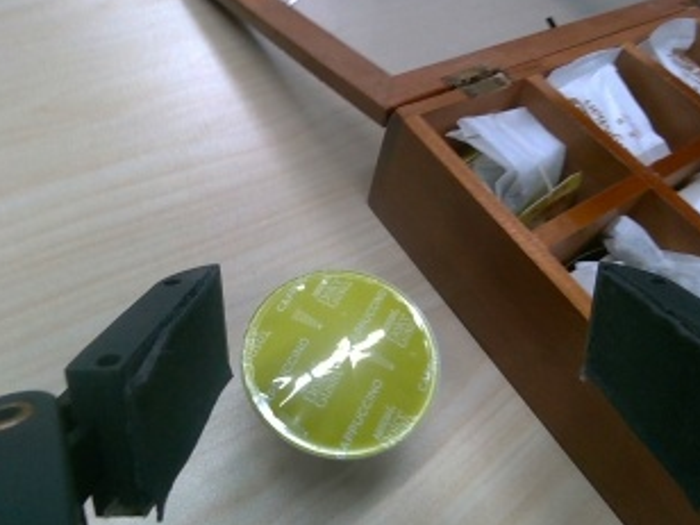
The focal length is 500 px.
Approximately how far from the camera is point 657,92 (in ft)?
0.693

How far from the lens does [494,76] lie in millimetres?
190

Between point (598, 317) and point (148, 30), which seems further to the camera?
point (148, 30)

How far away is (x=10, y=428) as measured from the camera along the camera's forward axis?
6.0cm

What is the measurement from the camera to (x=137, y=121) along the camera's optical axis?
0.705 feet

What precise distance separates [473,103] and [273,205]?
87 mm

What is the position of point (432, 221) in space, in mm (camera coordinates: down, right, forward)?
(-14, 29, 174)

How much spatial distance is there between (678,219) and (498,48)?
3.98 inches

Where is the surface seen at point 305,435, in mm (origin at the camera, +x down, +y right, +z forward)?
(42, -11, 121)

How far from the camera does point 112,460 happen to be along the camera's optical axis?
6.6 cm

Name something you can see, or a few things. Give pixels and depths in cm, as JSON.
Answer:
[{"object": "green capsule", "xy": [339, 364], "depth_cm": 13.2}, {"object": "wooden box", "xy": [469, 228], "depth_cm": 15.9}]

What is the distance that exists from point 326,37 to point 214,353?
6.32 inches

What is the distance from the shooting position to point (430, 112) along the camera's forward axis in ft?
0.560

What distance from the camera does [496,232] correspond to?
149 mm

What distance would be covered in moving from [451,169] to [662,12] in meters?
0.182

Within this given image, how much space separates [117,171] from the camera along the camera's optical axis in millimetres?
199

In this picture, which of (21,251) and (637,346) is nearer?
(637,346)

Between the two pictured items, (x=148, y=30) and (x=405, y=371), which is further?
(x=148, y=30)
